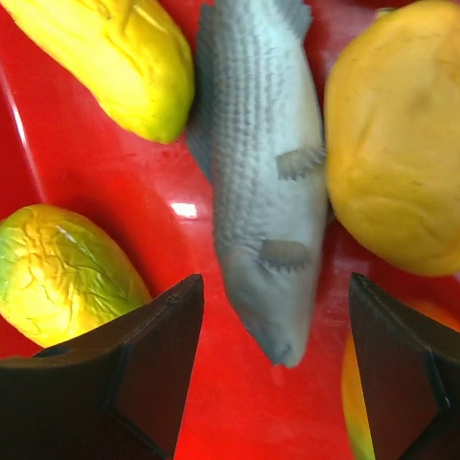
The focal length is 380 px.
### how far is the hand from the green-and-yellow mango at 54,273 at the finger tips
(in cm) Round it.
11

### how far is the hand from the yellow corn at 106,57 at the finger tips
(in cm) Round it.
11

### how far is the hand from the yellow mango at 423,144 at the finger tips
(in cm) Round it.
7

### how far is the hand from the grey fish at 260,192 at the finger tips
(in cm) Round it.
4

